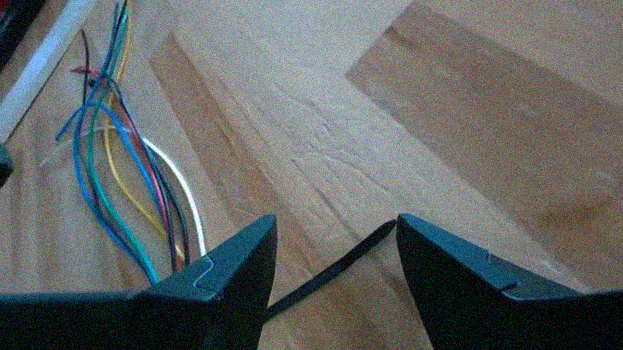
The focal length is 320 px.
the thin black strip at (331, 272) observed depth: 5 in
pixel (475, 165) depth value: 4 in
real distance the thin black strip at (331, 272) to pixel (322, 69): 4 in
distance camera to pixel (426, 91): 5 in
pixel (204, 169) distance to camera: 7 in
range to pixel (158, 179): 8 in
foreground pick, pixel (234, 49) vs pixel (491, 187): pixel (491, 187)
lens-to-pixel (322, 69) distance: 6 in
